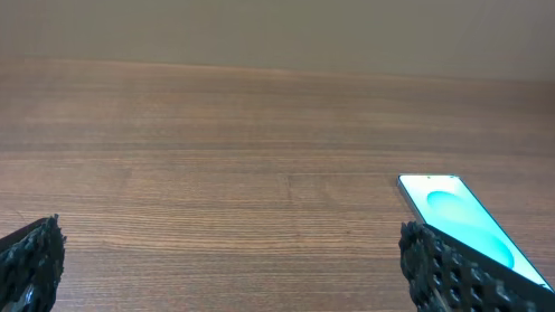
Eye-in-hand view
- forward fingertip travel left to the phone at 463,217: 19.1 centimeters
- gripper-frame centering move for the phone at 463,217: right 21.2 centimeters / down 16.7 centimeters
